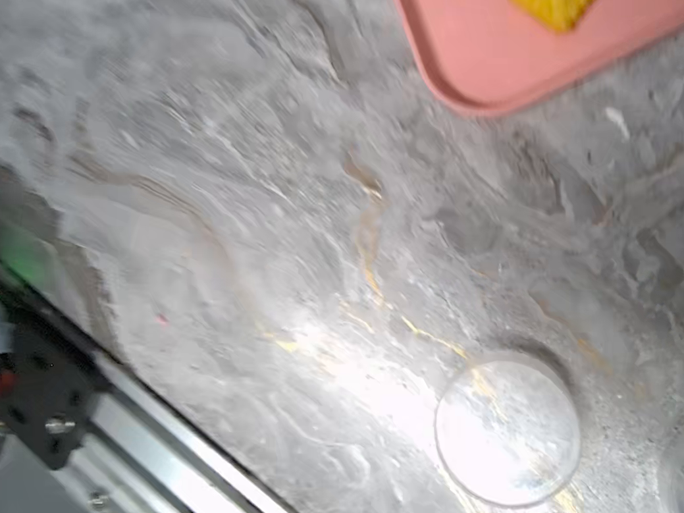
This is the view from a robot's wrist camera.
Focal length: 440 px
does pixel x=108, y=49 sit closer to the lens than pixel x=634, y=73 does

no

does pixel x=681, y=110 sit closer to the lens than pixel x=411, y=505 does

yes

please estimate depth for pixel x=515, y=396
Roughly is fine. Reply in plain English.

About 20 cm.

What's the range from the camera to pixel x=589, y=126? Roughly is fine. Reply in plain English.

It's about 19 cm away.

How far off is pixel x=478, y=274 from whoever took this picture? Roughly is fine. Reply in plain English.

I'd say 21 cm.

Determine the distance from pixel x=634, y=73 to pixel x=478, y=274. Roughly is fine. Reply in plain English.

Around 10 cm.

